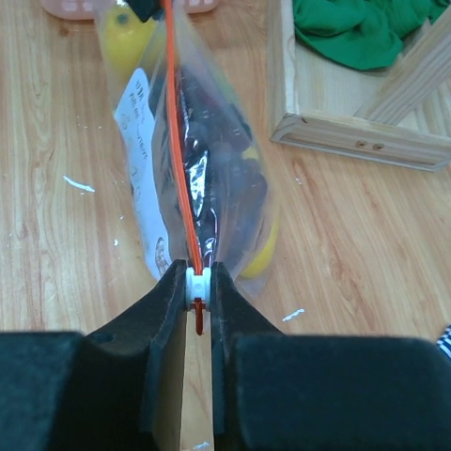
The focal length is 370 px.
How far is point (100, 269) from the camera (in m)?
0.336
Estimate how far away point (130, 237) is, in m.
0.355
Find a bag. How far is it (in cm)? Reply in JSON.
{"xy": [203, 199], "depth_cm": 17.0}
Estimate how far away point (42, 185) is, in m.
0.354
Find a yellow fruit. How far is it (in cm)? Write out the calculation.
Pixel: (126, 37)
Endpoints: (100, 32), (143, 52)
Size in the image = sqrt((143 - 100)**2 + (52 - 32)**2) = 47 px
Physical size ~ 2.9 cm
Distance = focal length * physical size / size in the image = 370 * 2.9 / 47 = 22.8 cm
